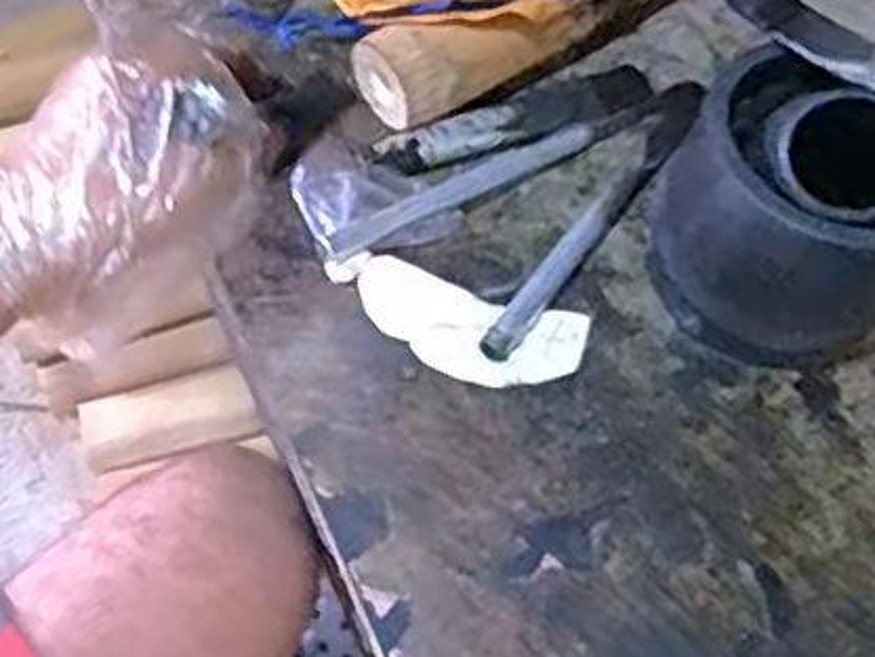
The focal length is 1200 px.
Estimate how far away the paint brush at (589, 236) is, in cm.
56.4
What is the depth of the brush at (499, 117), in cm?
59.6
